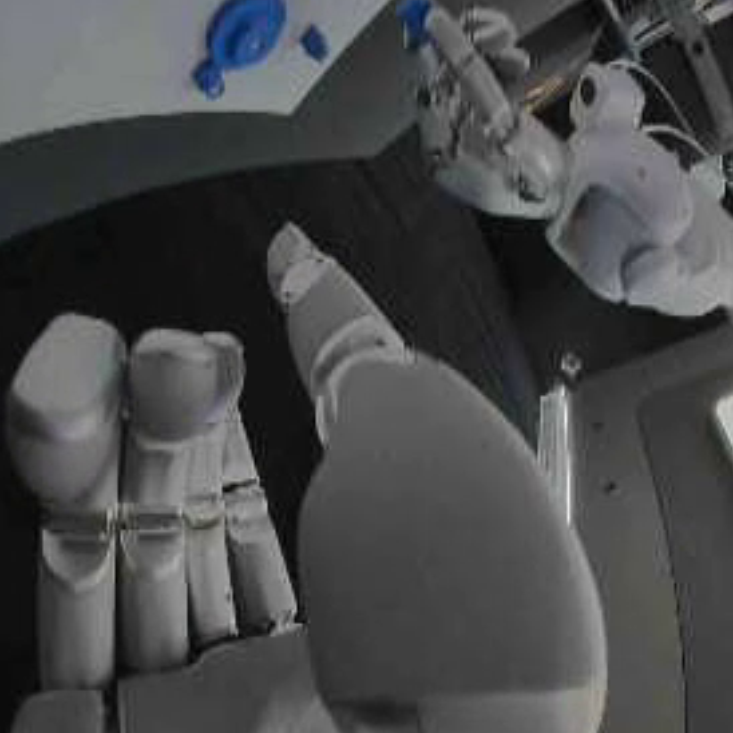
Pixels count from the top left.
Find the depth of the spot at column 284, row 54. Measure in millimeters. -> 277 mm.
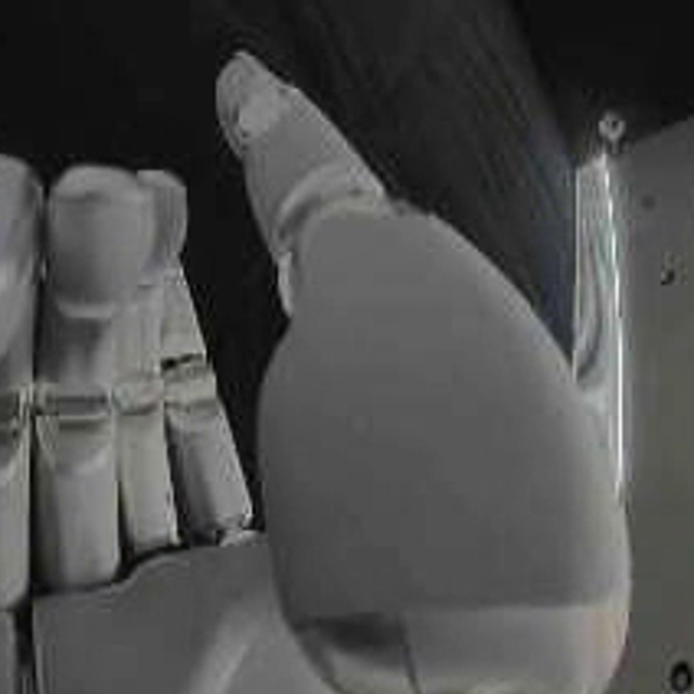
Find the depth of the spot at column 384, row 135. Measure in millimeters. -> 1196 mm.
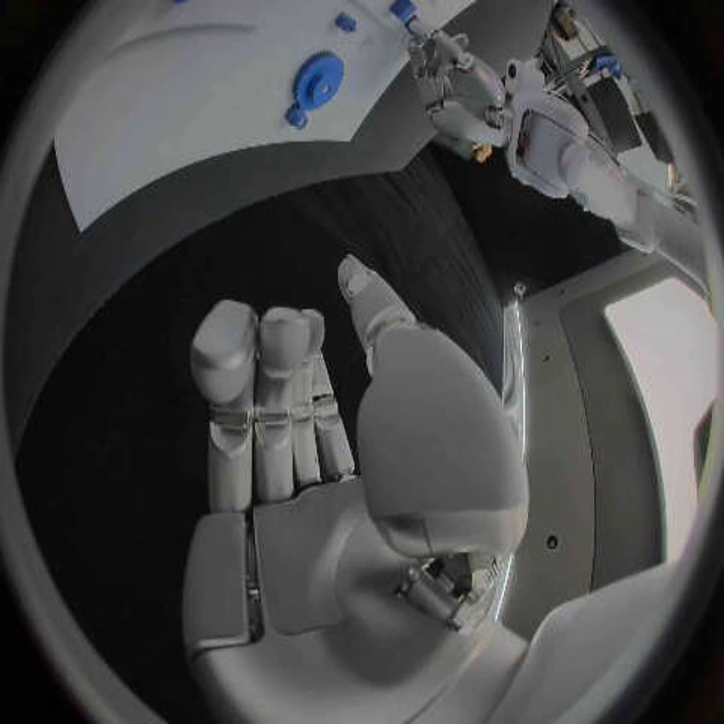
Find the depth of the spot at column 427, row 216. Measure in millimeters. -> 1442 mm.
